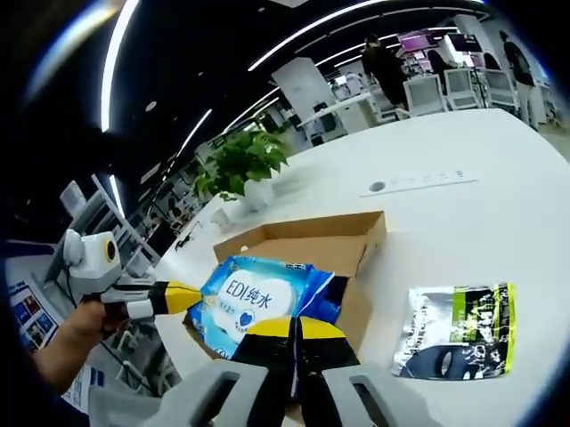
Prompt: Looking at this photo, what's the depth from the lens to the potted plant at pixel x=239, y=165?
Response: ~23 inches

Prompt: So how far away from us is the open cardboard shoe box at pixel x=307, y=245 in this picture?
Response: ~14 inches

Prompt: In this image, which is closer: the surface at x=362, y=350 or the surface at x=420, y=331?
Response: The surface at x=420, y=331

